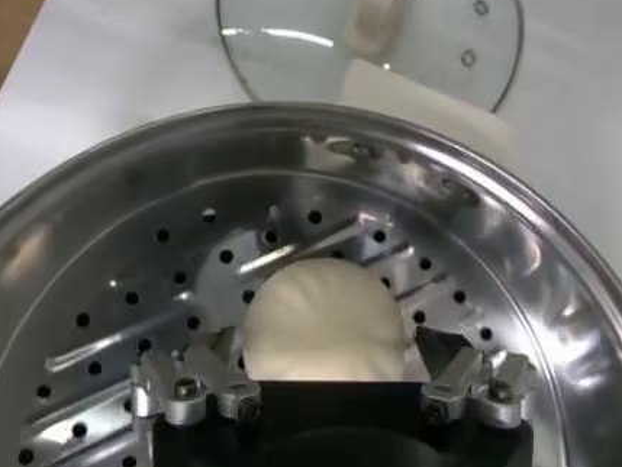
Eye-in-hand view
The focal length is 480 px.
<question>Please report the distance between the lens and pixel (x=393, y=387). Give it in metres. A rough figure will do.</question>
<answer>I'd say 0.16 metres.</answer>
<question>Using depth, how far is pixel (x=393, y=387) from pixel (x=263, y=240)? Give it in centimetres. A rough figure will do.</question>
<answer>About 11 centimetres, straight-line.</answer>
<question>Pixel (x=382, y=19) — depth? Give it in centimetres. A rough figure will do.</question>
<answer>It's roughly 39 centimetres from the lens.</answer>
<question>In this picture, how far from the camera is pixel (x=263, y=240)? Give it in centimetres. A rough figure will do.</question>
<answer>It's 24 centimetres away.</answer>
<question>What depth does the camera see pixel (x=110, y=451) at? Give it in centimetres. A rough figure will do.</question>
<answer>The camera is 23 centimetres from pixel (x=110, y=451).</answer>
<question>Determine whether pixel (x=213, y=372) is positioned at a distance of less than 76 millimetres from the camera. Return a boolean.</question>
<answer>False</answer>
